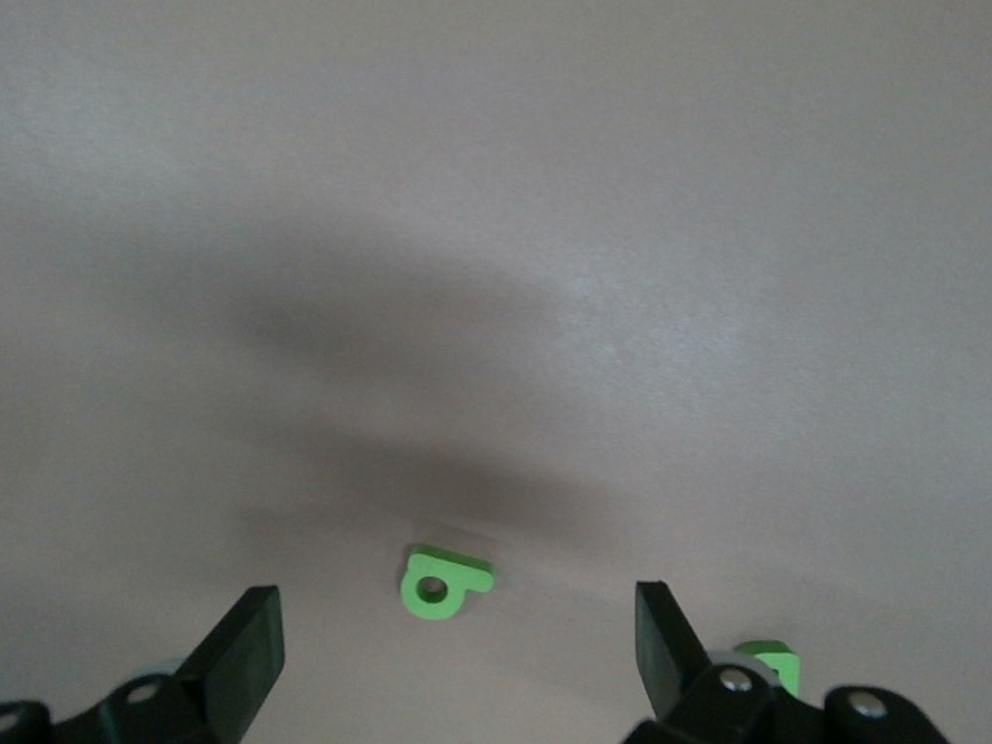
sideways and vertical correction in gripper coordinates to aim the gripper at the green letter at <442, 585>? left 10 millimetres; down 27 millimetres
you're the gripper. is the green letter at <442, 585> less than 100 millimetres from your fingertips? yes
